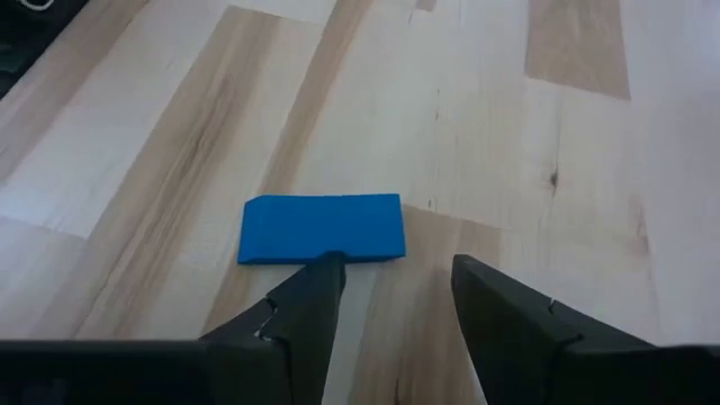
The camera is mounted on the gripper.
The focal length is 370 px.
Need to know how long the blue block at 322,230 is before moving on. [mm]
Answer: About 44 millimeters.
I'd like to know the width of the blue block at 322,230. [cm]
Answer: Best guess: 1.7 centimeters.
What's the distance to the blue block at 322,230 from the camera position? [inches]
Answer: The blue block at 322,230 sits about 3.9 inches away.
